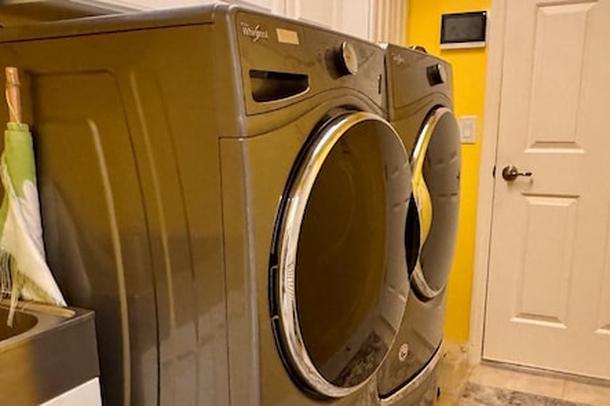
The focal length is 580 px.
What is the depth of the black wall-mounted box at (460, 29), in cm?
255.9
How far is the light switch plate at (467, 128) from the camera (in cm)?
265.6
